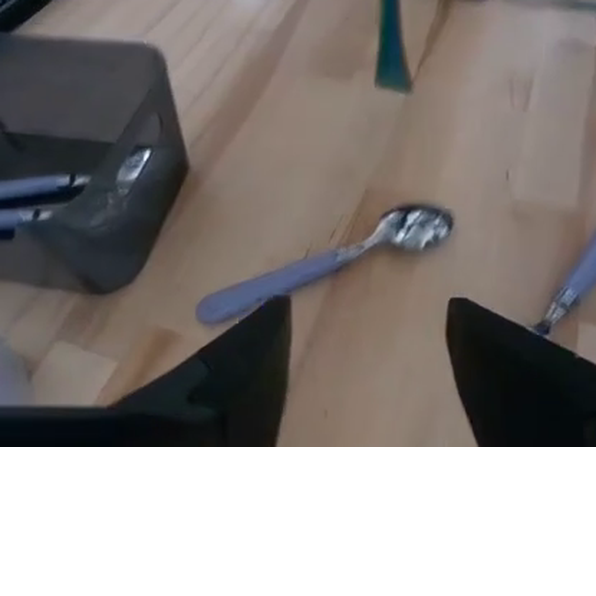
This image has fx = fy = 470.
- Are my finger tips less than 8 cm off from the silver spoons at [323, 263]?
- Nope
